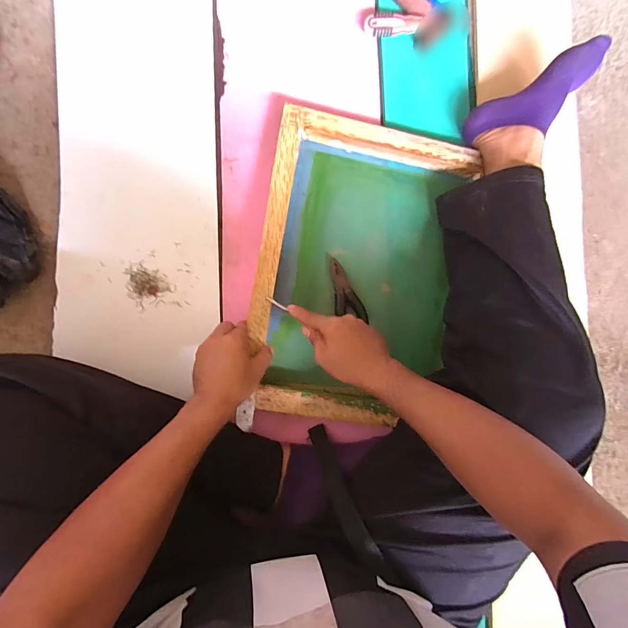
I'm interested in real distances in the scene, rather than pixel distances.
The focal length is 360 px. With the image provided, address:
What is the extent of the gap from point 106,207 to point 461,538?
64.8 centimetres

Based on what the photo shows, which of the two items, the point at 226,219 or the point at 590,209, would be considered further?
the point at 590,209

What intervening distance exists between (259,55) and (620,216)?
0.712 metres

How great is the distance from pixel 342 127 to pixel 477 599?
650mm

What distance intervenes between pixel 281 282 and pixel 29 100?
18.36 inches

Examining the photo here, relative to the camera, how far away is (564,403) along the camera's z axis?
0.421 meters

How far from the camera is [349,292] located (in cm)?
58.6

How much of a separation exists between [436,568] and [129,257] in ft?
1.889

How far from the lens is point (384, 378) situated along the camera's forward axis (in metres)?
0.436

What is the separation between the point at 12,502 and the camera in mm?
371

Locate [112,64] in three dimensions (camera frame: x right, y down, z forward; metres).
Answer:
(-0.312, -0.387, 0.563)

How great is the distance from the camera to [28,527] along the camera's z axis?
0.372 metres

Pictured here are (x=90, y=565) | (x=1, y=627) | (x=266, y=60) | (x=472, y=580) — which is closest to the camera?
(x=1, y=627)

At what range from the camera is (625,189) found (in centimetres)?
68.6

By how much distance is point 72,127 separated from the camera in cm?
54.4

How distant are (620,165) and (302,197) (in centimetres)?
60.7

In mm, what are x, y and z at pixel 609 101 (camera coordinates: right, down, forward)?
(562, -405, 692)

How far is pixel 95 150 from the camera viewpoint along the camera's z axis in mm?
551

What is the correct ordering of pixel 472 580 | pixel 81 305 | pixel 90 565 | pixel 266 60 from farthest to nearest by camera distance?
pixel 266 60
pixel 81 305
pixel 472 580
pixel 90 565

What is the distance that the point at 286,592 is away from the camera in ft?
1.111

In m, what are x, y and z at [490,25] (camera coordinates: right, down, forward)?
(0.316, -0.515, 0.649)

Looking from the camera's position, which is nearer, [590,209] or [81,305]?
[81,305]

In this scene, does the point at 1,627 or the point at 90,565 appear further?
the point at 90,565
